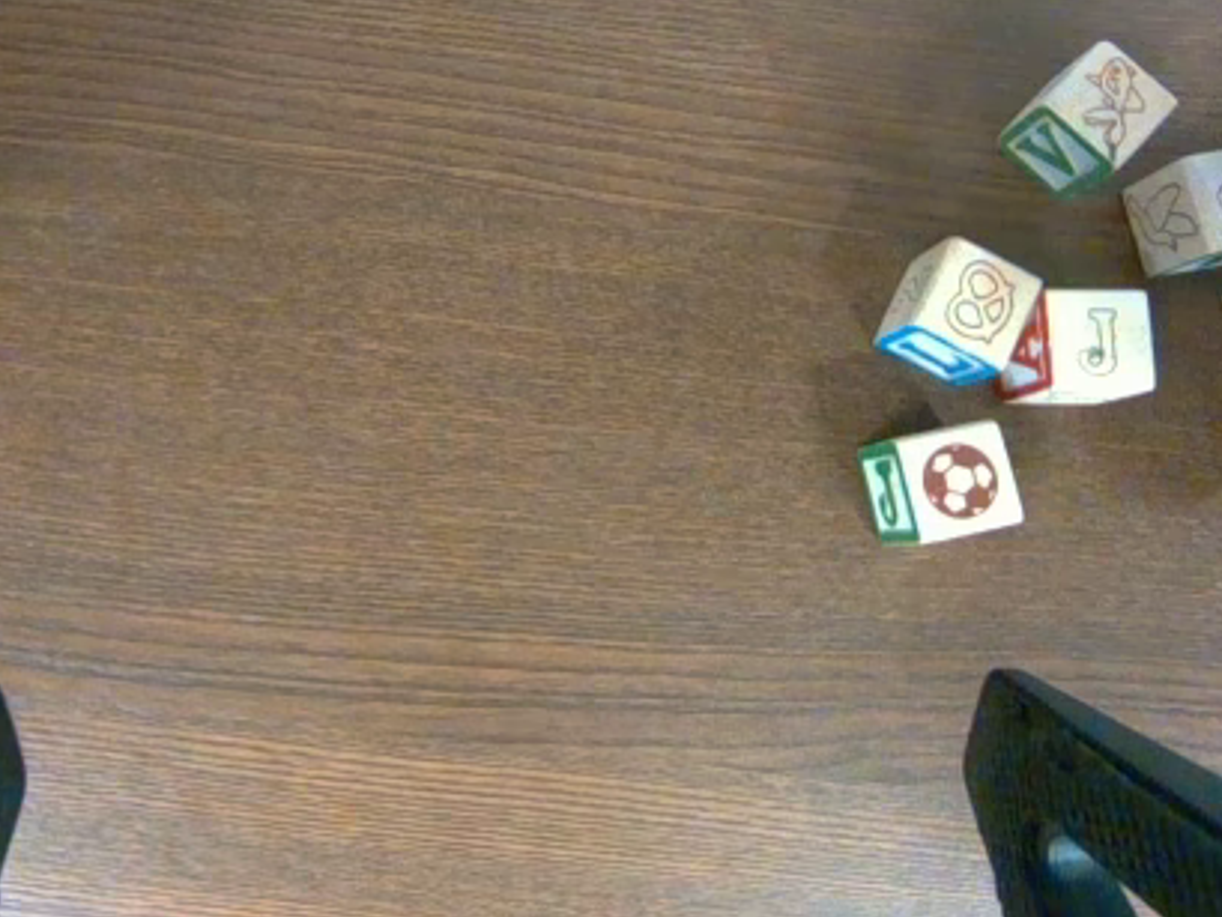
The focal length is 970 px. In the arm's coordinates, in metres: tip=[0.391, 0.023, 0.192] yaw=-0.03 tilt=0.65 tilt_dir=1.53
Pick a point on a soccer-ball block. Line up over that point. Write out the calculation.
Soccer-ball block: at (939, 479)
Where the gripper would land: (490, 626)
Offset right in the picture ≈ 0.125 m
Offset up in the picture ≈ 0.043 m
Picture right, in the arm's axes = (cos(yaw), sin(yaw)) = (cos(-0.03), sin(-0.03)) = (1.000, -0.030)
Picture up, in the arm's axes = (-sin(yaw), cos(yaw)) = (0.030, 1.000)
Move = offset right × picture right + offset up × picture up = 0.125 × (1.000, -0.030) + 0.043 × (0.030, 1.000) = (0.126, 0.039) m
New position = tip + move = (0.391, 0.023) + (0.126, 0.039) = (0.517, 0.062) m
Length of the move = √(0.126² + 0.039²) = 0.132 m
Lined up before the move (within 0.02 m)? 0.132 ≥ 0.02, so no
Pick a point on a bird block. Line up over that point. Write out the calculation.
Bird block: at (1211, 207)
Where the gripper would land: (490, 626)
Offset right in the picture ≈ 0.212 m
Offset up in the picture ≈ 0.124 m
Picture right, in the arm's axes = (cos(yaw), sin(yaw)) = (cos(-0.03), sin(-0.03)) = (1.000, -0.030)
Picture up, in the arm's axes = (-sin(yaw), cos(yaw)) = (0.030, 1.000)
Move = offset right × picture right + offset up × picture up = 0.212 × (1.000, -0.030) + 0.124 × (0.030, 1.000) = (0.216, 0.118) m
New position = tip + move = (0.391, 0.023) + (0.216, 0.118) = (0.607, 0.141) m
Length of the move = √(0.216² + 0.118²) = 0.246 m
Lined up before the move (within 0.02 m)? 0.246 ≥ 0.02, so no
